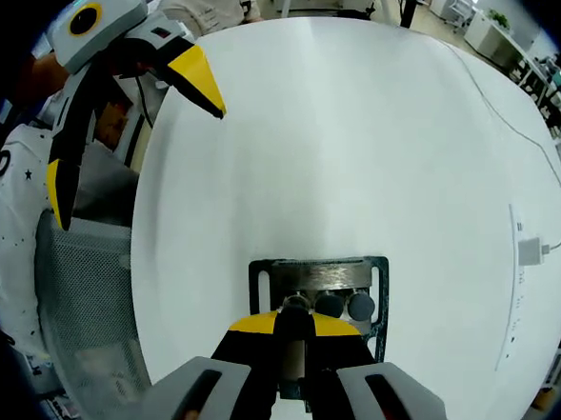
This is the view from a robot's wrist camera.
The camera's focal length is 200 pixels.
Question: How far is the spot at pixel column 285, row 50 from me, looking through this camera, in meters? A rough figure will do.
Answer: I'd say 0.27 meters.

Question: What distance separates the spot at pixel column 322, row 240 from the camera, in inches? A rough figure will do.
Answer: About 8 inches.

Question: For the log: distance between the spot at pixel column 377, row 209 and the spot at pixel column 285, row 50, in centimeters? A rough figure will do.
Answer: Estimated: 30 centimeters.

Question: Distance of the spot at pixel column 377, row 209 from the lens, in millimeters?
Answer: Approximately 192 millimeters.

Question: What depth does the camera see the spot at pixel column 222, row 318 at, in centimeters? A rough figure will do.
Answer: Somewhere near 19 centimeters.

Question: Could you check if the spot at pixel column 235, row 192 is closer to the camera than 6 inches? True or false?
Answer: false

